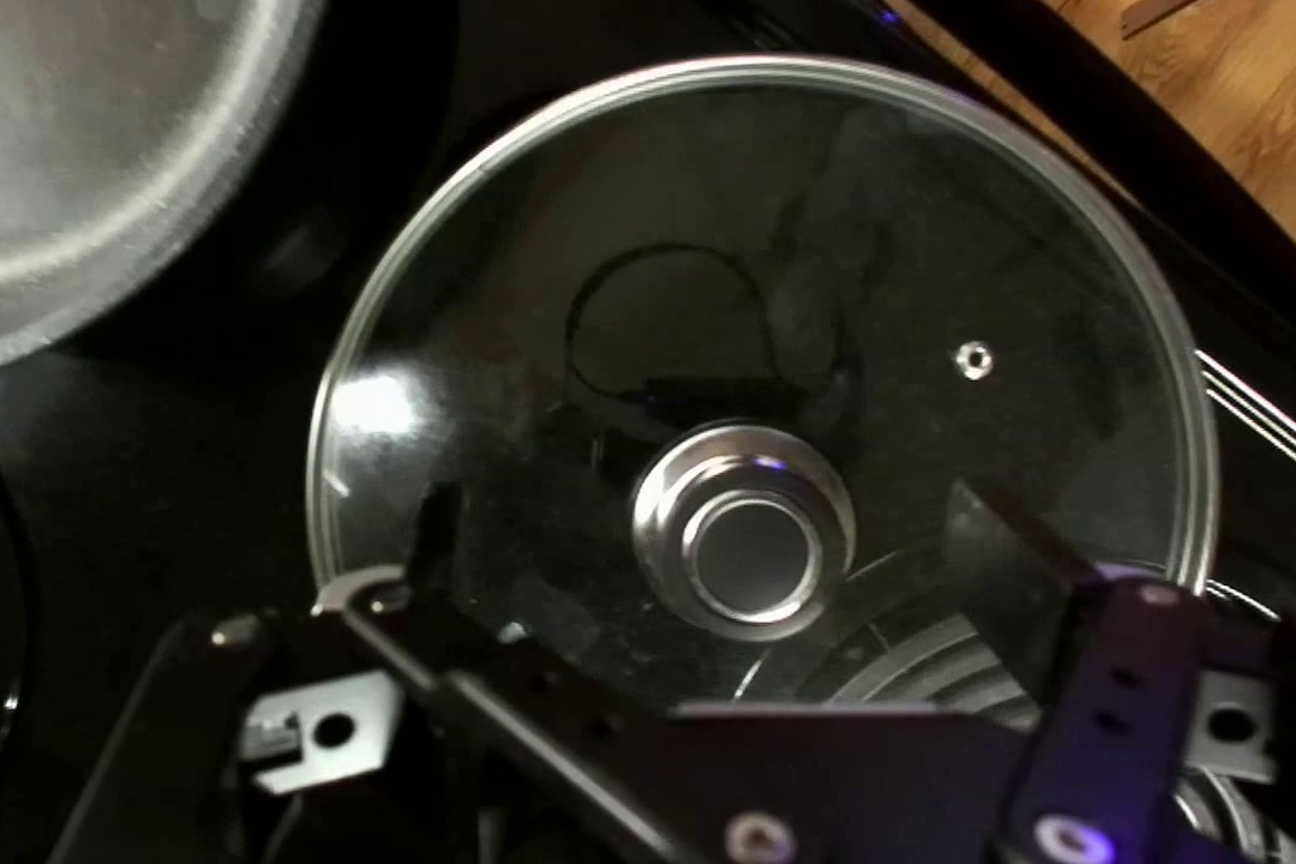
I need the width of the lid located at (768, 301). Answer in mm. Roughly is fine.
260 millimetres.
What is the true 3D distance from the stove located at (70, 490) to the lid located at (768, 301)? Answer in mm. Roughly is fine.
239 millimetres.
